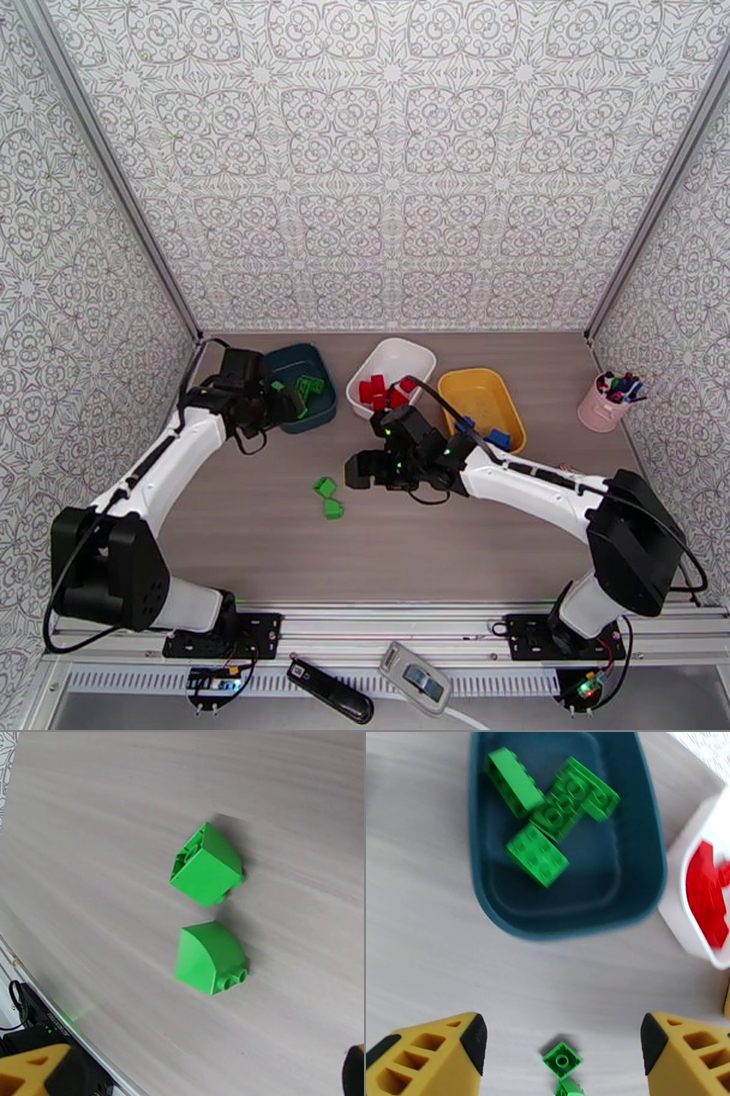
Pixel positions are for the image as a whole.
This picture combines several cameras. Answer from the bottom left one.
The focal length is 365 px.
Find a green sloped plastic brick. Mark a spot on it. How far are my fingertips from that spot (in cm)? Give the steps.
Where the fingertips would meet: pixel (229, 1069), depth ≈ 9.0 cm
Green sloped plastic brick: pixel (207, 863), depth ≈ 19.7 cm
Forward = object depth - fingertip depth = 19.7 - 9.0 = 10.7 cm
Right of the fingertips ≈ -0.9 cm
Down from the fingertips ≈ -6.3 cm
Total distance = √(forward² + right² + down²) = √(10.7² + (-0.9)² + (-6.3)²) = 12.4 cm
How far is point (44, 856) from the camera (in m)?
0.361
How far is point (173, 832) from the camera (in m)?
0.246
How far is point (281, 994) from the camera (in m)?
0.203
